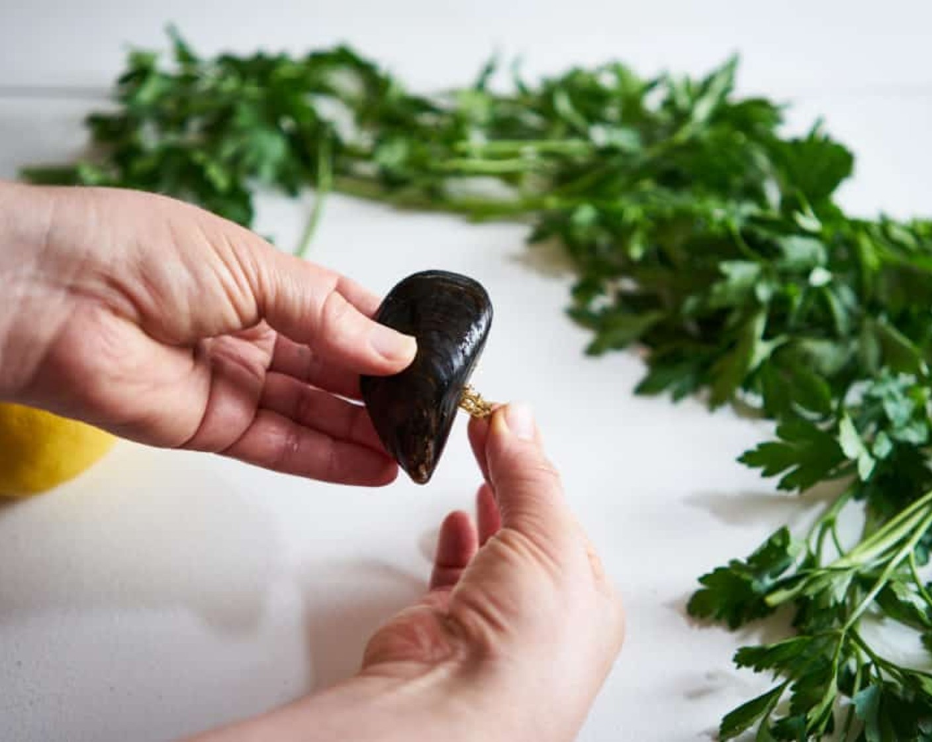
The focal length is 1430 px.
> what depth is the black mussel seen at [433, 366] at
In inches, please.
The depth is 18.2 inches.
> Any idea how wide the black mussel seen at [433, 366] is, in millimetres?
About 35 millimetres, judging by the image.
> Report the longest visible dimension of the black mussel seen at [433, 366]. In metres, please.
It comes to about 0.066 metres.
